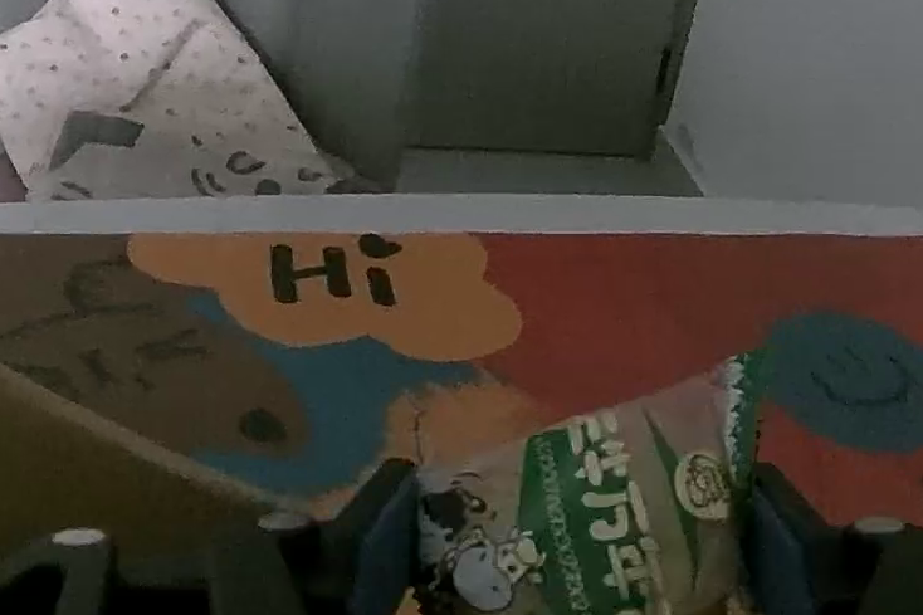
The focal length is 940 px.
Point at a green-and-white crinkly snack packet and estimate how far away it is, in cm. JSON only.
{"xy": [582, 557], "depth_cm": 12.4}
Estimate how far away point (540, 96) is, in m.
2.009
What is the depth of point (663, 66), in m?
2.036
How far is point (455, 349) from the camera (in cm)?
34.7
